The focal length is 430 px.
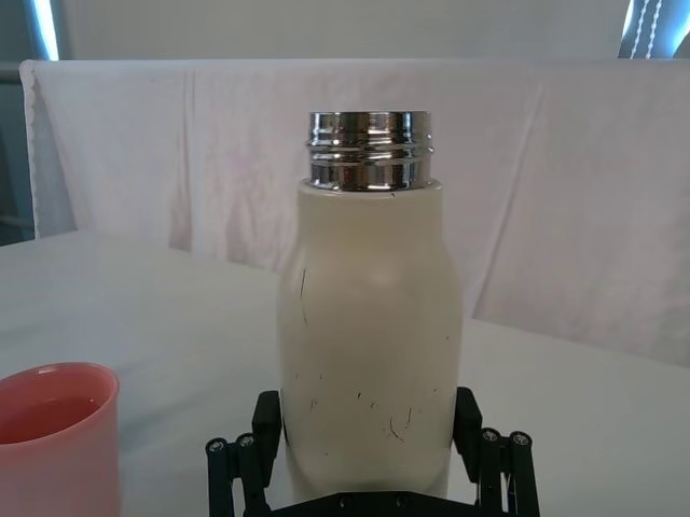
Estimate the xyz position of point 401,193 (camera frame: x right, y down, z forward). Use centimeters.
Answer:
(1.5, -2.0, 12.1)

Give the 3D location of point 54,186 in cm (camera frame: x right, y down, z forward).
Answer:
(-61.9, -16.5, 88.4)

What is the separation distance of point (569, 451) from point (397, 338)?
26.5 centimetres

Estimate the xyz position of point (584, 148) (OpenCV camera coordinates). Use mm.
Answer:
(268, -133, 478)

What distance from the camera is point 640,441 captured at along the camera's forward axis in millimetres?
329

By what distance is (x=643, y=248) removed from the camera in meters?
0.479

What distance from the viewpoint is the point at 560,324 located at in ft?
1.760

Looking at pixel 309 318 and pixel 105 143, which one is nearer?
pixel 309 318

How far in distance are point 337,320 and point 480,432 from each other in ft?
0.240

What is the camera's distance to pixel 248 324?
0.483m

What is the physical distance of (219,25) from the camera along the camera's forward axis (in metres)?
0.944

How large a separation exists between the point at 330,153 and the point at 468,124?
0.453 metres

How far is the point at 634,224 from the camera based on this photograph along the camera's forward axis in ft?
1.565

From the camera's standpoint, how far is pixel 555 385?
39.8cm

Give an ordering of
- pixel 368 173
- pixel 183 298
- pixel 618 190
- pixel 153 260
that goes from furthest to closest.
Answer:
pixel 153 260
pixel 183 298
pixel 618 190
pixel 368 173

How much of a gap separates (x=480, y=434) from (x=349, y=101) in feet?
1.707

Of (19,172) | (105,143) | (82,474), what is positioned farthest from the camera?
(19,172)

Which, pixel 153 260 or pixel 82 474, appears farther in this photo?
pixel 153 260

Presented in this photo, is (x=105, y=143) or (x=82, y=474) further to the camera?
(x=105, y=143)

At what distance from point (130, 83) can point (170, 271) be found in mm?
374

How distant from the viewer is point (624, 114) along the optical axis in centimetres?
45.6

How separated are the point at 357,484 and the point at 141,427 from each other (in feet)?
0.774

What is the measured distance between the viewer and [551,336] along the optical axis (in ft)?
1.784
